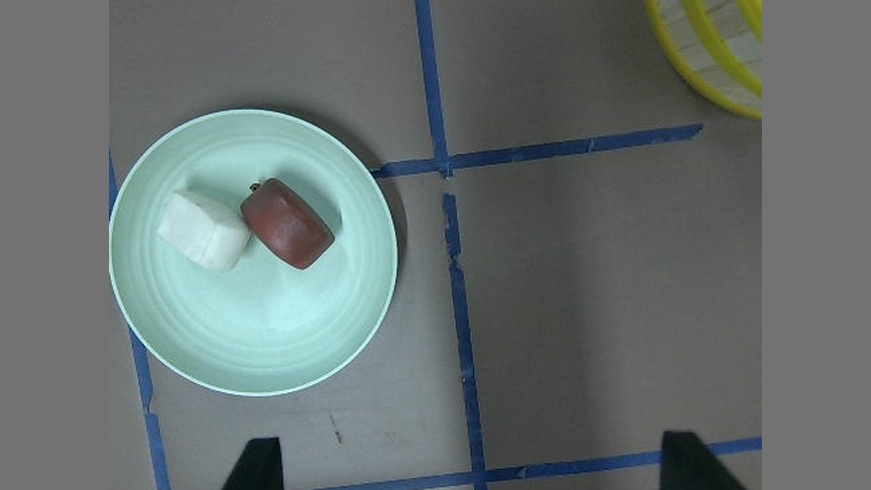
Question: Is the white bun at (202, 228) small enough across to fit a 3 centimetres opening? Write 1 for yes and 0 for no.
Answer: 0

